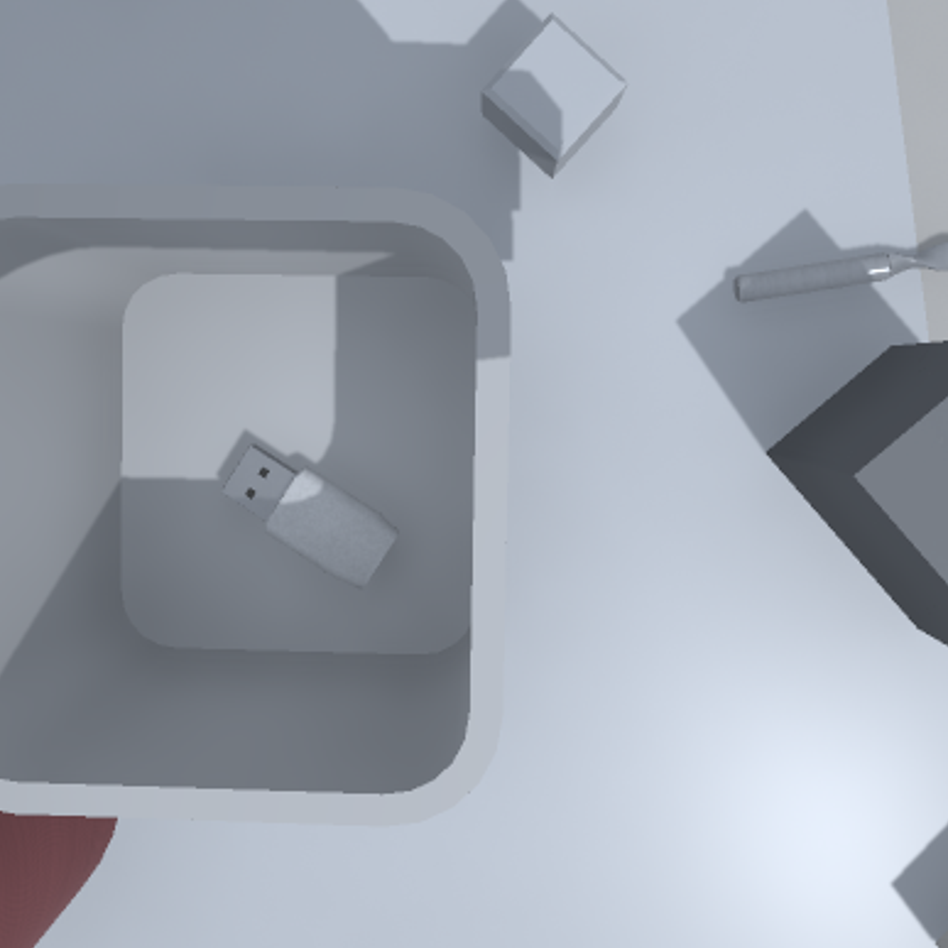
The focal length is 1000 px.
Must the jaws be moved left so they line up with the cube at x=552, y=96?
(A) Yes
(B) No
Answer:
(B) No
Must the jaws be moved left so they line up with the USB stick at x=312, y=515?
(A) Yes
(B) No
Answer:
(A) Yes
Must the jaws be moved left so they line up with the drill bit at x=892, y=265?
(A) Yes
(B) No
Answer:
(B) No
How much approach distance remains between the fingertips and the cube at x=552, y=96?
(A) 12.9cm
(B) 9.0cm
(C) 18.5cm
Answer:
(A) 12.9cm
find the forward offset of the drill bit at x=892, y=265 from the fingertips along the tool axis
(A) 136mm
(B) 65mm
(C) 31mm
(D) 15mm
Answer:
(A) 136mm
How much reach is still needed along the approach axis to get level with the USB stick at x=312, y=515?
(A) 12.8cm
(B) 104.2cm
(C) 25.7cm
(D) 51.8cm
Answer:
(A) 12.8cm
